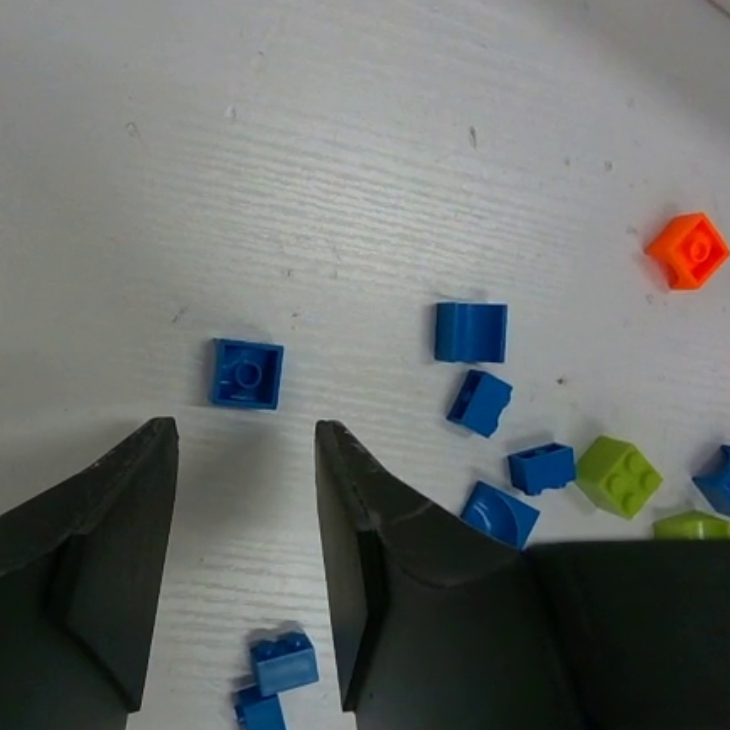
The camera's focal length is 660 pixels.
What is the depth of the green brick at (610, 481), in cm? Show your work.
Physical span ~ 1.9 cm
Opposite edges: (592, 500), (641, 451)
Apparent span = sqrt((641 - 592)**2 + (500 - 451)**2) = 69 px
Distance = focal length * physical span / apparent span = 660 * 1.9 / 69 = 18.2 cm
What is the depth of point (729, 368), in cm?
20.2
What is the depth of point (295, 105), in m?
0.164
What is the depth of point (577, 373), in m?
0.190
